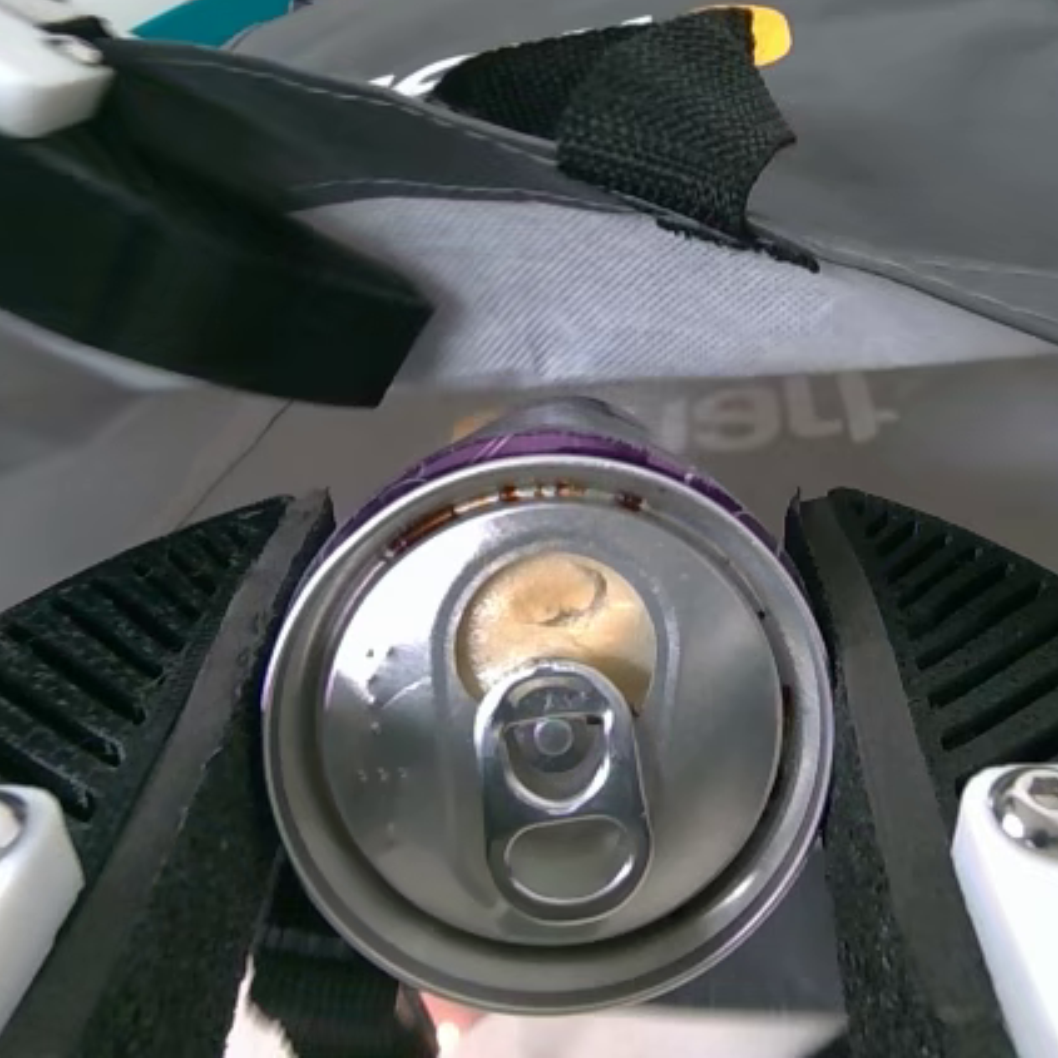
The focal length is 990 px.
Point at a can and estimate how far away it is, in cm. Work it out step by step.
Location: (547, 695)
Opposite edges: (342, 933), (753, 522)
Size in the image = sqrt((753 - 342)**2 + (933 - 522)**2) = 581 px
True size ~ 5.5 cm
Distance = focal length * true size / size in the image = 990 * 5.5 / 581 = 9.4 cm
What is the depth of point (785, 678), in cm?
9.7
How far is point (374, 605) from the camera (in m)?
0.094
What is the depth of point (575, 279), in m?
0.179
